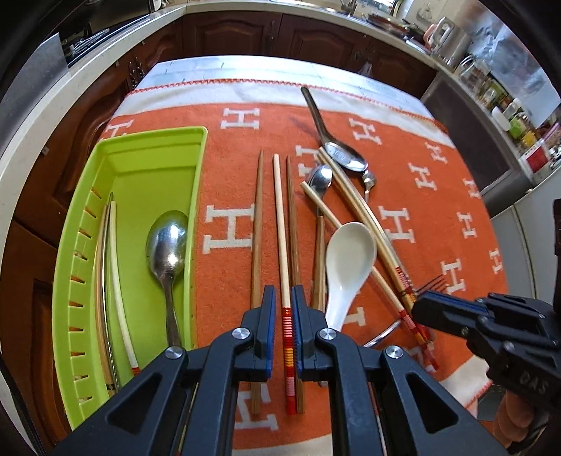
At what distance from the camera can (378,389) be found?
59 mm

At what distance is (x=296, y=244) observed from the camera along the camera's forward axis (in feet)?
0.591

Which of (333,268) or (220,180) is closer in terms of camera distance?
(333,268)

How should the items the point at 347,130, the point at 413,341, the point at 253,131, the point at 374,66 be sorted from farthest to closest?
the point at 374,66, the point at 347,130, the point at 253,131, the point at 413,341

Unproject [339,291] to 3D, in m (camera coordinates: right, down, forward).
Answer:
(0.049, 0.043, 0.169)

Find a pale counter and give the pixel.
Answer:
(42, 116)

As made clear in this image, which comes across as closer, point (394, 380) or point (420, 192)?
point (394, 380)

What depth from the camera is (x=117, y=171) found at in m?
0.171

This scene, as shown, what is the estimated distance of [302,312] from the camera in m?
0.095

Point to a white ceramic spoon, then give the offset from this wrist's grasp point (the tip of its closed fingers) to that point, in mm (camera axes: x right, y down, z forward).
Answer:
(351, 253), offset (60, -23, 42)

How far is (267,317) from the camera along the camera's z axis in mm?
90

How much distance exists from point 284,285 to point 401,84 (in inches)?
43.13

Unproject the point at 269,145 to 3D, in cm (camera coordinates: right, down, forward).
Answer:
(-1.1, -10.3, 22.2)

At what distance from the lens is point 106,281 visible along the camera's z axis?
0.137m

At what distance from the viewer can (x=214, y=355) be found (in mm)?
66

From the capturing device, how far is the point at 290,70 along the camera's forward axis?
318 mm

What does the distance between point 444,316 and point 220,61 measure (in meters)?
0.492

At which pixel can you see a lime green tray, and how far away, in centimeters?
[196,182], 13.7 centimeters

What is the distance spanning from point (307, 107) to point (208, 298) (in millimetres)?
271

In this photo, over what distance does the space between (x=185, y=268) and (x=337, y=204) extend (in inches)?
6.02

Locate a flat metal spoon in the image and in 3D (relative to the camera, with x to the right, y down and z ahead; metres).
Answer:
(342,154), at (0.072, -0.096, 0.227)
